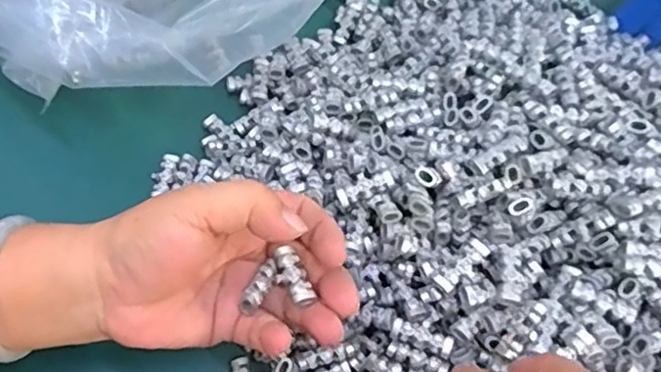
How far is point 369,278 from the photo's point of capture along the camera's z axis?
337mm

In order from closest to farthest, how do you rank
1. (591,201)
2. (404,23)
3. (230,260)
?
(230,260) → (591,201) → (404,23)

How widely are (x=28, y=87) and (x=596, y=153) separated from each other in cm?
31.3

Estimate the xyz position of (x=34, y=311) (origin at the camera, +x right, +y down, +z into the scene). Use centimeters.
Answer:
(-13.0, 5.5, 25.2)

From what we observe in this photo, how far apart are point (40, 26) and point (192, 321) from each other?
0.622 feet

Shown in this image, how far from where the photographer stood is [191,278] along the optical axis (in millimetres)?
267

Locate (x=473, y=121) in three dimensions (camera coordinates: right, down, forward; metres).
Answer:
(0.075, -0.034, 0.361)

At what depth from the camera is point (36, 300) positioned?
9.86 inches

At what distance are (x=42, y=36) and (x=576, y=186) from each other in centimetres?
29.6

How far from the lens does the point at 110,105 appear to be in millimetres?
381

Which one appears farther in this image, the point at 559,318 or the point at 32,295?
the point at 559,318

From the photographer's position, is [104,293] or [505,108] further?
[505,108]

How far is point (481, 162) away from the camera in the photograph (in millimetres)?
342

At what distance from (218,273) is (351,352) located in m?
0.085

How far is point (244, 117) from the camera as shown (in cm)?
39.6

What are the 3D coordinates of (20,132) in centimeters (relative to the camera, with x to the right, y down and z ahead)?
(-19.6, -3.4, 36.8)

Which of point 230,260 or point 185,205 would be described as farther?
point 230,260

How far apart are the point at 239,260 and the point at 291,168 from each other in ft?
0.266

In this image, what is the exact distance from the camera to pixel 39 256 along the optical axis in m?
0.254

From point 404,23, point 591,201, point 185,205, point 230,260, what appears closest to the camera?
point 185,205

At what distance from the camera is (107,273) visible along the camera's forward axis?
250 millimetres

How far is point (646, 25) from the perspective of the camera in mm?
453

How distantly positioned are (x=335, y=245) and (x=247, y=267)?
4.5 centimetres
